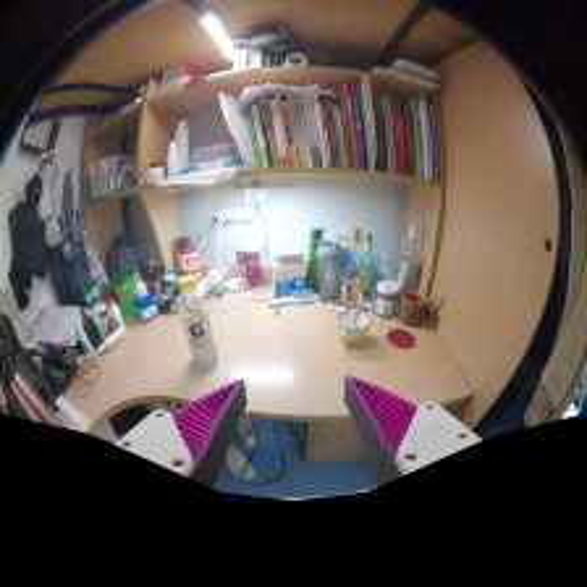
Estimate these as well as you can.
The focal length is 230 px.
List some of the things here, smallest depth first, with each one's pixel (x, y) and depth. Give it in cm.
clear plastic bottle: [192, 310], 46.3 cm
book: [386, 108], 48.6 cm
book: [276, 113], 51.7 cm
book: [265, 113], 52.0 cm
book: [310, 121], 53.9 cm
book: [381, 155], 56.4 cm
white cup: [352, 328], 58.7 cm
red round coaster: [399, 336], 65.6 cm
brown mug: [412, 305], 67.2 cm
gray shaker bottle: [328, 255], 76.8 cm
red white canister: [187, 258], 88.0 cm
green glass bottle: [313, 276], 91.6 cm

